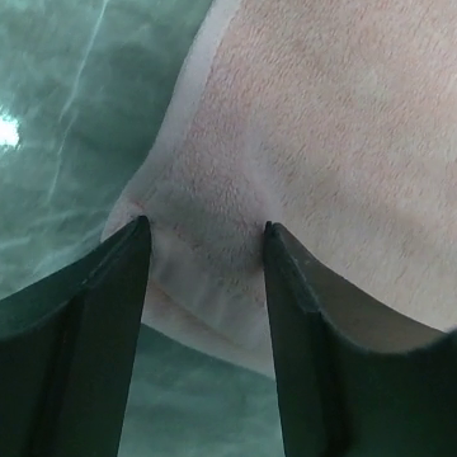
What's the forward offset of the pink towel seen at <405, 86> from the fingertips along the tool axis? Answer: 3.9 centimeters
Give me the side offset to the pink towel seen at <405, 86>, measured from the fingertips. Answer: 6.2 centimeters to the right
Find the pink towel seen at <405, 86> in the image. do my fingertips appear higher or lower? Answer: lower
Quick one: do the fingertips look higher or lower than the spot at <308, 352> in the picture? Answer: higher
